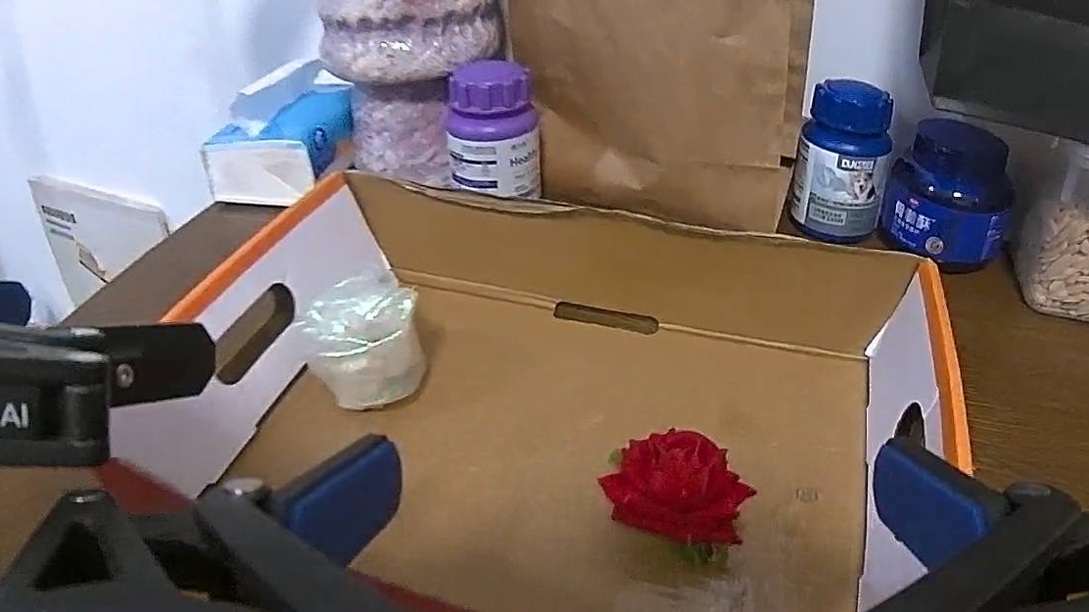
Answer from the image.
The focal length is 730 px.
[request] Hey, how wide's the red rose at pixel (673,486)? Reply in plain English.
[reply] The real width of the red rose at pixel (673,486) is roughly 5.0 centimeters.
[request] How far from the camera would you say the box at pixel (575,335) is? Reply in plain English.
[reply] From where the picture was taken, the box at pixel (575,335) is about 38.7 centimeters away.
